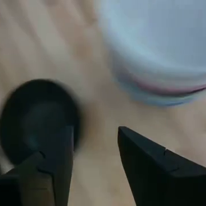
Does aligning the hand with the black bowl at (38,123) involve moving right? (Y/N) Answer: N.
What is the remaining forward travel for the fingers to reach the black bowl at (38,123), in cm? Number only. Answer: 21.4
